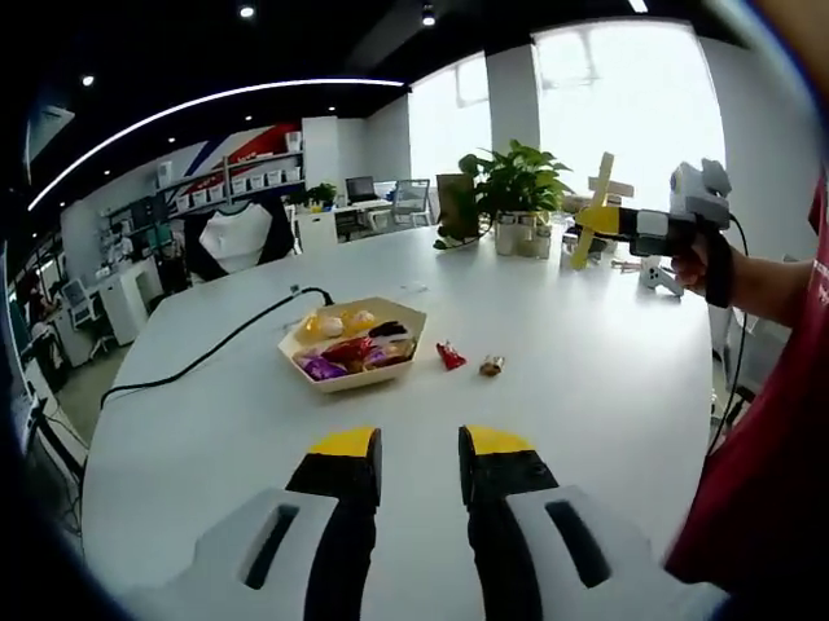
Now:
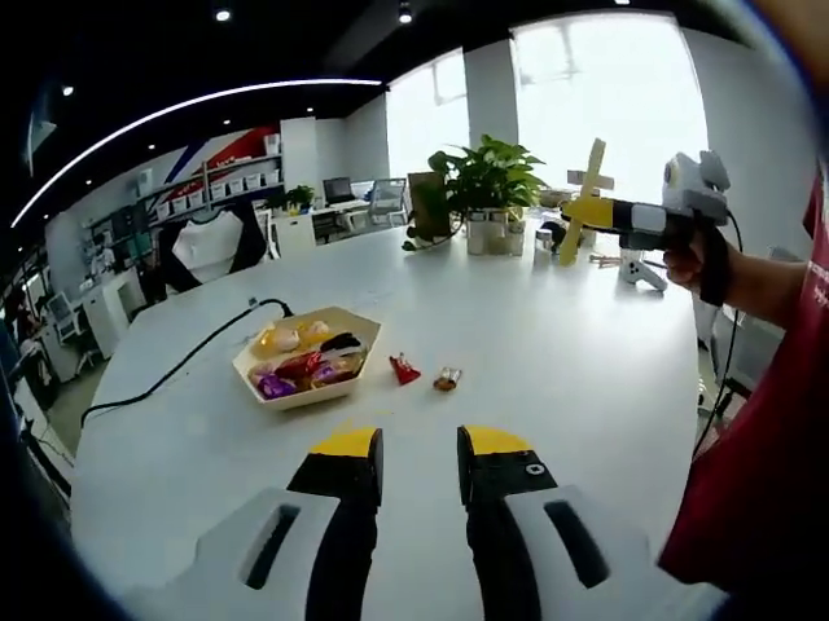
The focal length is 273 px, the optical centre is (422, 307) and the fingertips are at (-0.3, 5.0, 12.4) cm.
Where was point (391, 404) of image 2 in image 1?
[438, 388]
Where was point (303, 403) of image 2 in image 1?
[354, 384]
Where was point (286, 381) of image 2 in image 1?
[336, 364]
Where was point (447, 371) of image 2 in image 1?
[491, 359]
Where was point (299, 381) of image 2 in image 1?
[349, 364]
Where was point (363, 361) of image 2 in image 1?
[414, 346]
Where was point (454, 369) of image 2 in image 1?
[497, 357]
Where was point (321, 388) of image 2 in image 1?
[371, 371]
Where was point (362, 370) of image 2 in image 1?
[414, 355]
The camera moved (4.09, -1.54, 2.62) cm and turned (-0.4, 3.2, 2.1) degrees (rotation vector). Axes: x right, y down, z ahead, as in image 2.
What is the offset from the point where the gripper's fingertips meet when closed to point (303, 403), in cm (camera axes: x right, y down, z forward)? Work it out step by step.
In image 1: (354, 384)
Lens distortion: too large to triangulate
Depth ≈ 26.9 cm
Right of the camera ≈ -13.2 cm
Down from the camera ≈ 10.6 cm
From the fingertips = (right, down, depth) - fingertips = (-13.2, 10.6, 26.9) - (-0.3, 5.0, 12.4) = (-12.9, 5.6, 14.5) cm
If I closed now, would that point be between the fingertips? no
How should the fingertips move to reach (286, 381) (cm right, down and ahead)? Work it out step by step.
In image 1: (336, 364)
Lens distortion: too large to triangulate
Depth ≈ 29.6 cm
Right of the camera ≈ -16.6 cm
Down from the camera ≈ 9.0 cm
From the fingertips = (right, down, depth) - fingertips = (-16.6, 9.0, 29.6) - (-0.3, 5.0, 12.4) = (-16.3, 4.0, 17.2) cm
If I closed now, would that point be between the fingertips? no
